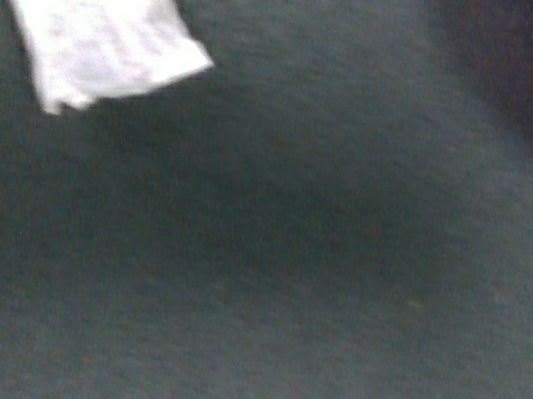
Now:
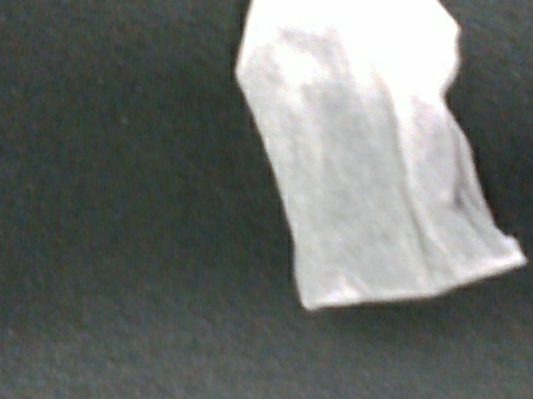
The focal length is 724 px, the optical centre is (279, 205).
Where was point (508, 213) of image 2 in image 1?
[209, 33]
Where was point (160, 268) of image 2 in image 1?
out of view
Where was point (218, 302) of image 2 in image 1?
out of view
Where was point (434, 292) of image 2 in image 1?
[132, 83]
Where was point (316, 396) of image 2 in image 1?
[74, 191]
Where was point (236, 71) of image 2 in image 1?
out of view
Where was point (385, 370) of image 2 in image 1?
[127, 166]
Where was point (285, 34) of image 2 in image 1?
out of view
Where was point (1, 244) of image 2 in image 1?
out of view
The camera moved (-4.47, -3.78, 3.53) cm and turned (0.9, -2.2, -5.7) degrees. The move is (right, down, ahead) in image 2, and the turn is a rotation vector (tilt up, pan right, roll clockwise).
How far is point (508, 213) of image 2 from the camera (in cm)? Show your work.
Same point in image 1: (209, 33)
Lens distortion: small
Corrected for the turn = (209, 33) rotated by (-0.9, 2.2, 5.7) degrees = (254, 41)
Parallax in x = 254 - 508 = -254 px
Pixels from centre = 254 - 279 = -25 px
Depth = (focal length * move right - pixels from centre * move ahead) / parallax = (724 * (-4.47) - (-25) * 3.53) / (-254) = (-3236.28 - (-88.25)) / (-254) = -3148.03 / (-254) = 12.4 cm
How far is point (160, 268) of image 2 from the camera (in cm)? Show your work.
Same point in image 1: out of view, so can't triangulate
Depth by eye ≈ 12.7 cm
